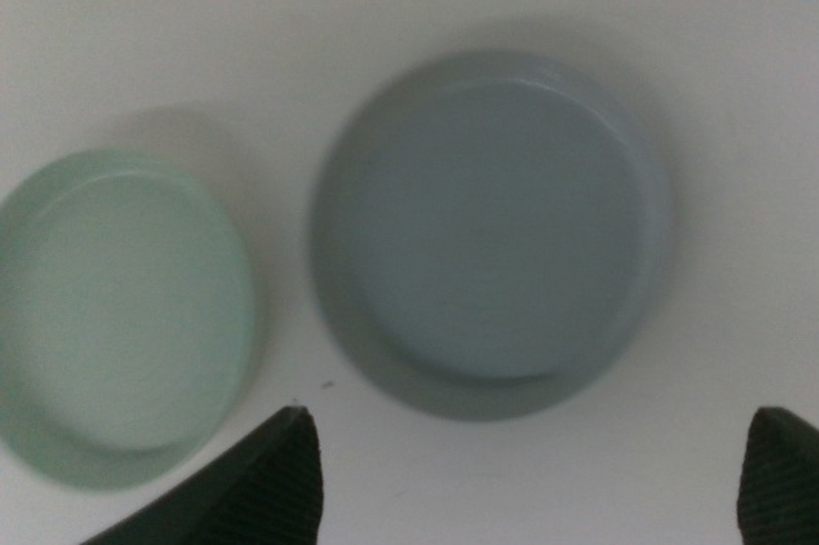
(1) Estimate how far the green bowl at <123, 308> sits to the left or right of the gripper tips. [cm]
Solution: 21.8 cm to the left, more or less.
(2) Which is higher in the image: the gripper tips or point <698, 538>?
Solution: In the image, the gripper tips appear higher than point <698, 538>.
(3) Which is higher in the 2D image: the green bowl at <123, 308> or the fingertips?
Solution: The green bowl at <123, 308> is higher in the 2D image.
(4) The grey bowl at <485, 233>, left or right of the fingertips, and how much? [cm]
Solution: Close to 1.0 cm to the left.
